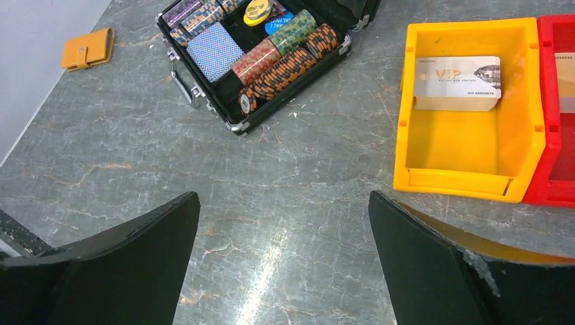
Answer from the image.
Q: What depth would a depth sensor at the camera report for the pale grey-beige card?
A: 0.332 m.
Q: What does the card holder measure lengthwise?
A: 0.108 m.
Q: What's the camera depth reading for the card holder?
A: 0.571 m.
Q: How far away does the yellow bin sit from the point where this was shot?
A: 0.289 m.
